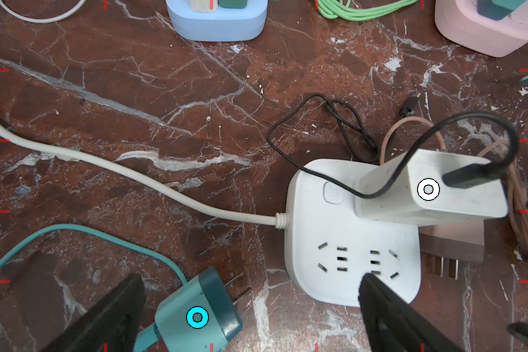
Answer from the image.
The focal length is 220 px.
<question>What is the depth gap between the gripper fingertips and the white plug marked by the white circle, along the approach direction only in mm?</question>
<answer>37</answer>
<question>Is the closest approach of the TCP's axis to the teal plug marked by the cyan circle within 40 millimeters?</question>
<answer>no</answer>
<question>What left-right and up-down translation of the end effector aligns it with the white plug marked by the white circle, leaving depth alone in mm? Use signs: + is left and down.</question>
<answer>[-94, -21]</answer>
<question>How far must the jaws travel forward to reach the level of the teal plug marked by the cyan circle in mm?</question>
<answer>25</answer>
